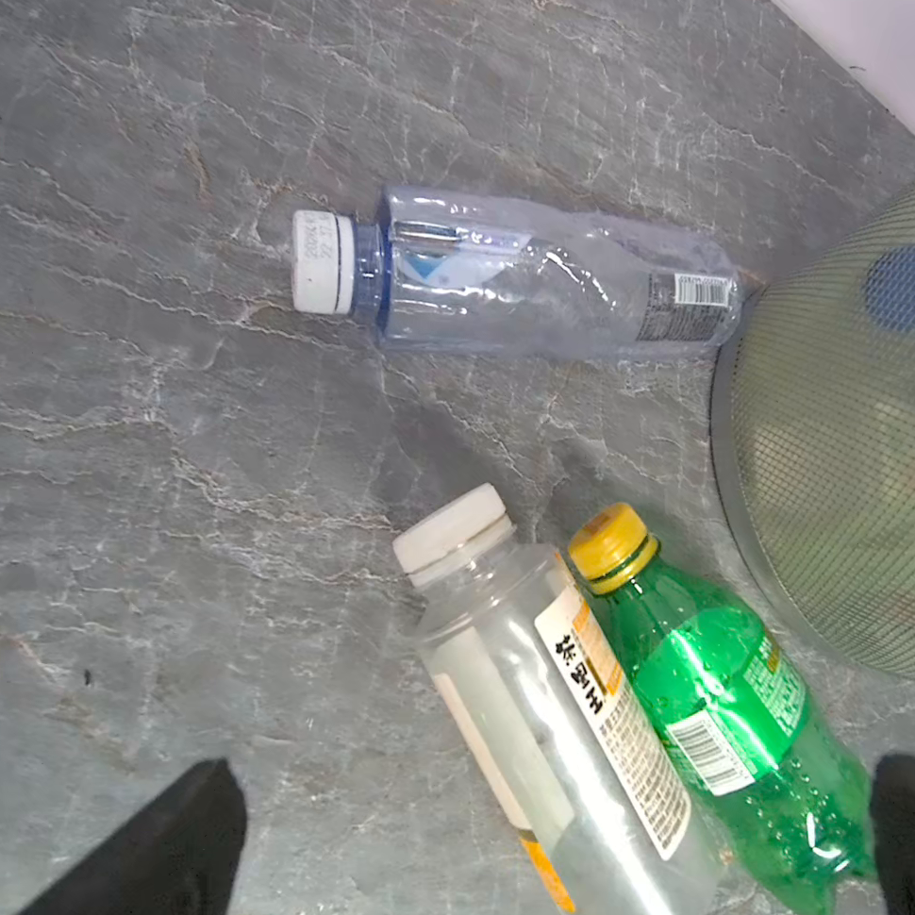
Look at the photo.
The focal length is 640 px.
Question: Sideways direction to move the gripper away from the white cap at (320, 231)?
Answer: right

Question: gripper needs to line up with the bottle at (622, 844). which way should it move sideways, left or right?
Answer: right

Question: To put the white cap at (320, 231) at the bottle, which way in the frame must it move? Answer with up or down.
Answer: down

